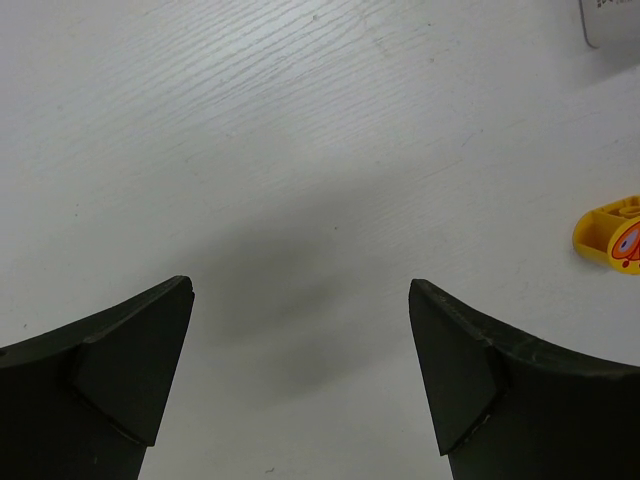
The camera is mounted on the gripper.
Pixel (61, 387) — depth?
7.6 centimeters from the camera.
Let me know the depth of pixel (314, 64).
It's 22.7 centimeters away.
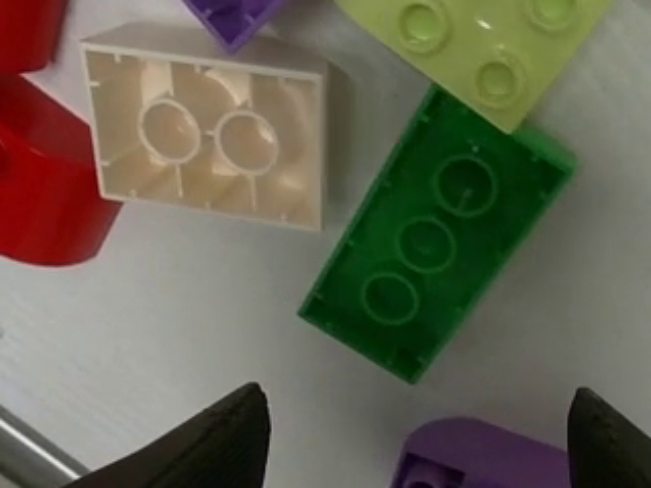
Pixel (119, 486) — depth?
9.9 centimeters from the camera.
Let me know the depth of pixel (590, 190).
It's 16.1 centimeters away.
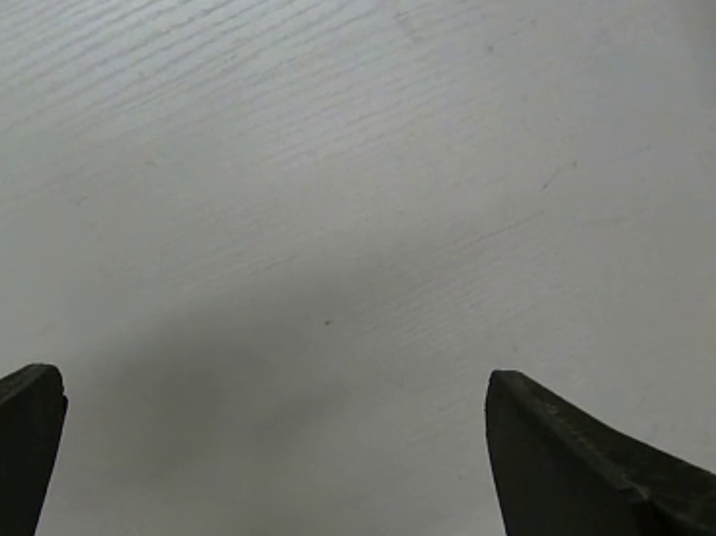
Pixel (211, 51) — depth?
26.8 centimeters from the camera.
Let me know the depth of pixel (629, 416).
It's 32.1 centimeters away.
